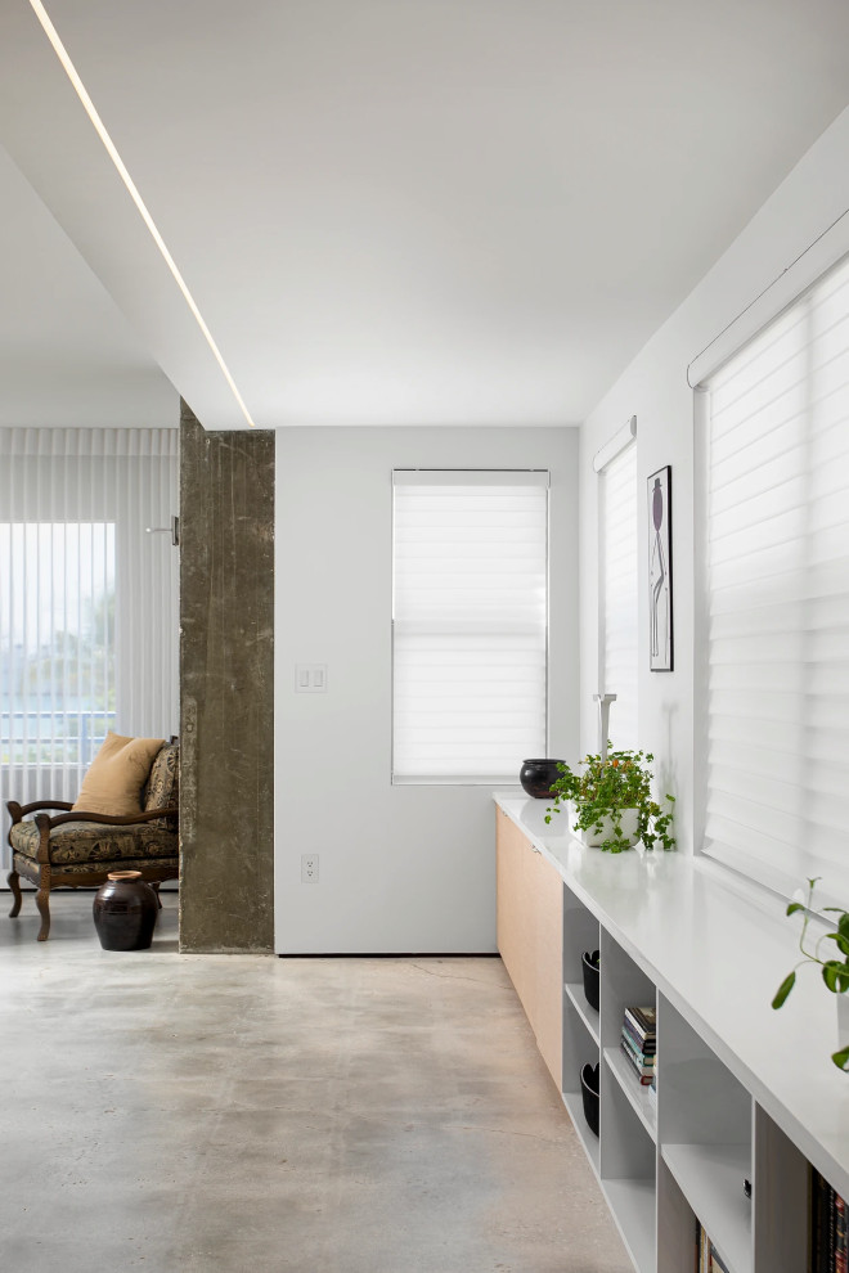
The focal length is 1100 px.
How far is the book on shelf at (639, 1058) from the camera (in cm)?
244.7
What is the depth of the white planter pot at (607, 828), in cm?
348.0
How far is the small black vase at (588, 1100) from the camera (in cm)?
294.7
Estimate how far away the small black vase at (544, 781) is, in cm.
470.3
